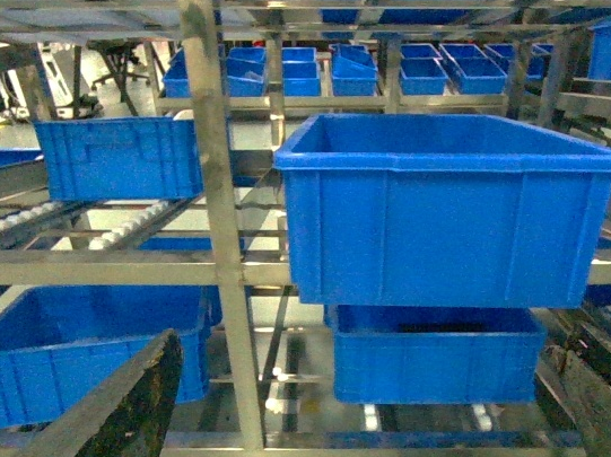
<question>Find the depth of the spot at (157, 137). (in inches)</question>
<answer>Roughly 37.0 inches.</answer>
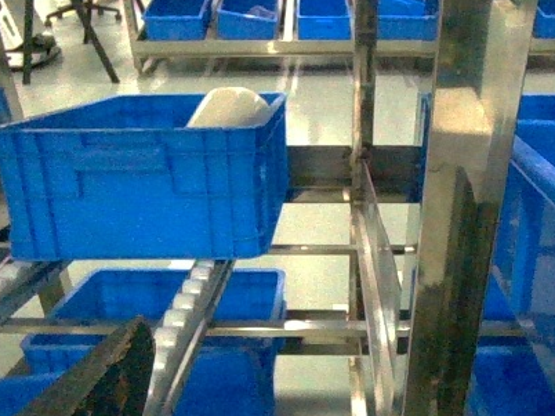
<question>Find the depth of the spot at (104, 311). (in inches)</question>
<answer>Roughly 49.6 inches.</answer>
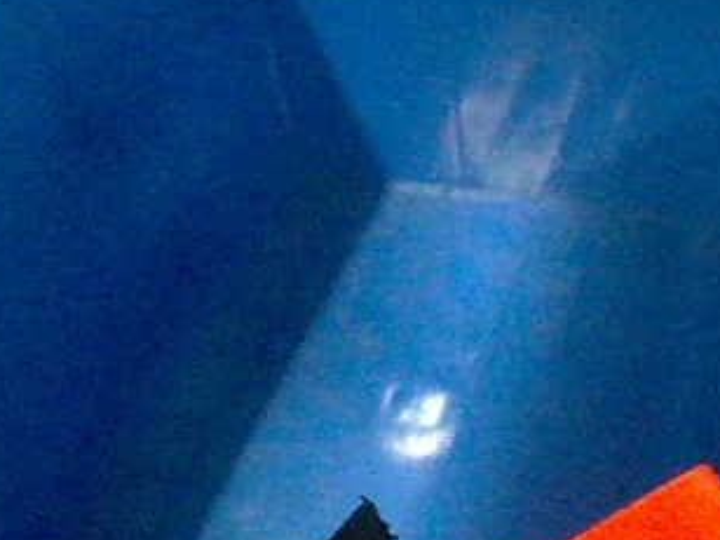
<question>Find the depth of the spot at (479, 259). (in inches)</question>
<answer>Roughly 16.8 inches.</answer>
